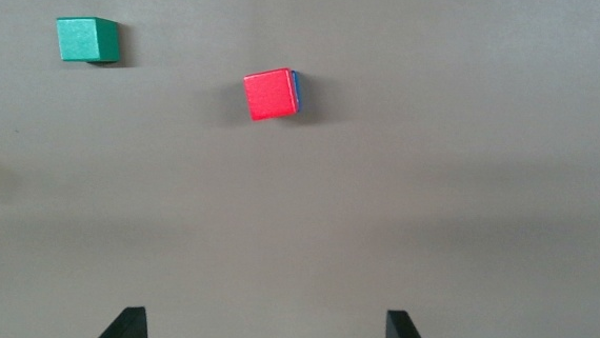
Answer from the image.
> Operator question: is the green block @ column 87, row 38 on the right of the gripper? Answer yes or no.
no
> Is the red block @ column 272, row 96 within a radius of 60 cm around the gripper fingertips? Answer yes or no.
yes
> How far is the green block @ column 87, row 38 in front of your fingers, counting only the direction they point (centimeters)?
34 cm
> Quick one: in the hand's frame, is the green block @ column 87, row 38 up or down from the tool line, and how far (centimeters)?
up 18 cm
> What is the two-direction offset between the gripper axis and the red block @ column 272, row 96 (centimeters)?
left 1 cm, then up 11 cm
